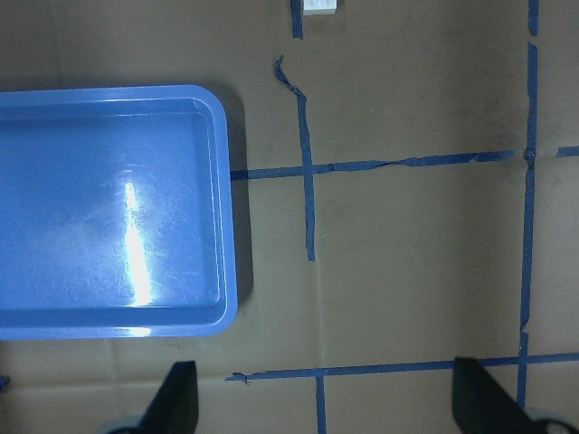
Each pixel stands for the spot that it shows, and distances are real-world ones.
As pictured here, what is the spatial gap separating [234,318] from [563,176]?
38.7 cm

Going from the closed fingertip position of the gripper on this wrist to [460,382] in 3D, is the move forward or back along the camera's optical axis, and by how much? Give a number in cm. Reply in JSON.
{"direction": "back", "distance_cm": 2.2}

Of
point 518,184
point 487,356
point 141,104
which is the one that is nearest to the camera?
point 141,104

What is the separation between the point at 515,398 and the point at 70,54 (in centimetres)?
63.5

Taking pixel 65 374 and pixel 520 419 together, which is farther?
pixel 65 374

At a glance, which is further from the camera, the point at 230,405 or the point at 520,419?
the point at 230,405

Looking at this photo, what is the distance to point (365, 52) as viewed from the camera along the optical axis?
0.43m

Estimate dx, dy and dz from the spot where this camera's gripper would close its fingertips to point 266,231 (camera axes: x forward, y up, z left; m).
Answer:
(0.306, 0.041, 0.043)

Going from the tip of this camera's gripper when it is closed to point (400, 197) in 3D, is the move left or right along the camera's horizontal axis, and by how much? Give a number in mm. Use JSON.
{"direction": "right", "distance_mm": 104}

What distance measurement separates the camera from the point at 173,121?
44.4 cm

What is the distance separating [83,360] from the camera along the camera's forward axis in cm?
49.8

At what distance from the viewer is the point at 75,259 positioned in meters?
0.47

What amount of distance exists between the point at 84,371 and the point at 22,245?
0.544ft

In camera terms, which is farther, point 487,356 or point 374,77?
point 487,356

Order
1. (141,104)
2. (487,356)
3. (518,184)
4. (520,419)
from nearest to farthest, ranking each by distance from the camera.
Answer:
1. (520,419)
2. (141,104)
3. (518,184)
4. (487,356)

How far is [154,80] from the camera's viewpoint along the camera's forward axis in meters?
0.44

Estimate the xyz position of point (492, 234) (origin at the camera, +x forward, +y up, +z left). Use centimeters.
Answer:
(46.3, -2.3, -21.9)

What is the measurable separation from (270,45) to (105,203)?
0.25 meters

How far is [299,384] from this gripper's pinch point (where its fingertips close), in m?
0.37

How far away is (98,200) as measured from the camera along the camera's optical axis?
0.46 meters

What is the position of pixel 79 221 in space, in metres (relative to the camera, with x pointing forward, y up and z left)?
(0.465, -0.009, 0.241)

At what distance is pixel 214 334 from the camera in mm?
457

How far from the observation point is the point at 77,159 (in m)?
0.45

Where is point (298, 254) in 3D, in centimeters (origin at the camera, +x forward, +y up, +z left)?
(47.0, -4.5, -0.3)

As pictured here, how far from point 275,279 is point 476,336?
24.3cm

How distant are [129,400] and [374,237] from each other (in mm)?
355

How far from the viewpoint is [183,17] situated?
427 millimetres
